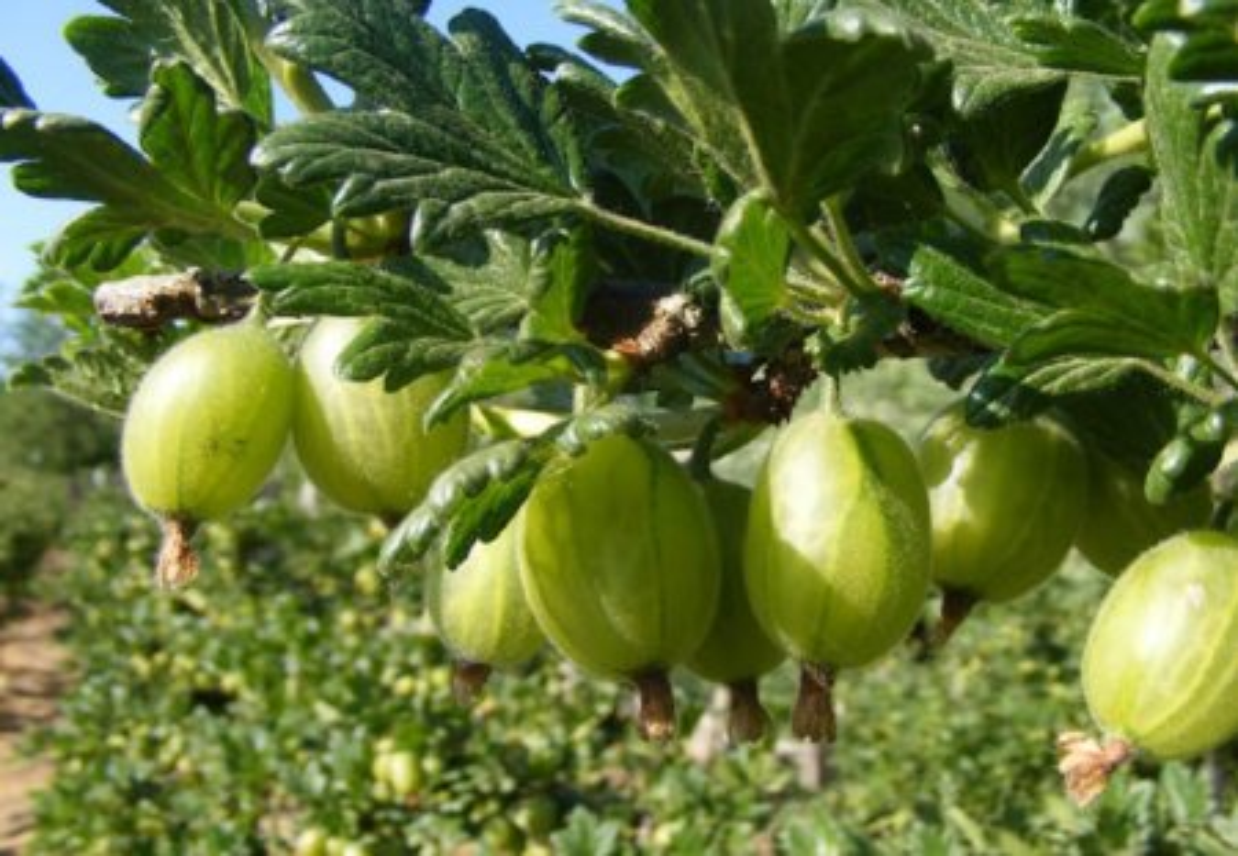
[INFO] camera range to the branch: 0.228 meters.
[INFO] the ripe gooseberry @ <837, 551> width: 0.016 meters.
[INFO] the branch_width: 0.005 meters.
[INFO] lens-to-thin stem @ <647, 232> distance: 0.197 meters.
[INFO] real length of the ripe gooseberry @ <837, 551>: 0.029 meters.
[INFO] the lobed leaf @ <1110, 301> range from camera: 0.173 meters.
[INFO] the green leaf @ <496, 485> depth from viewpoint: 0.194 meters.
